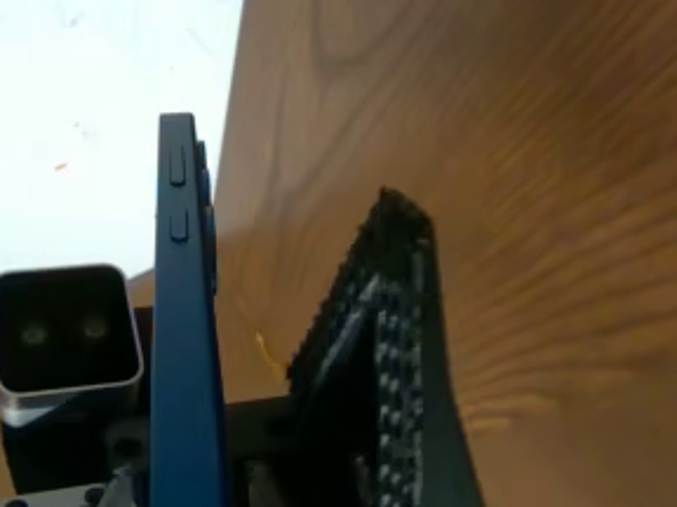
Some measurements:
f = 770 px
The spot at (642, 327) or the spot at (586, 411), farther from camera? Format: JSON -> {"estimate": "spot at (586, 411)"}
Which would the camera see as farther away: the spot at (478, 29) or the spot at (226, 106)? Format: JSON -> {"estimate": "spot at (226, 106)"}
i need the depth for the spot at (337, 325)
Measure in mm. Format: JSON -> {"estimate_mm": 166}
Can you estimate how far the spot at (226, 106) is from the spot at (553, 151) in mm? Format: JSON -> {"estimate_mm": 393}
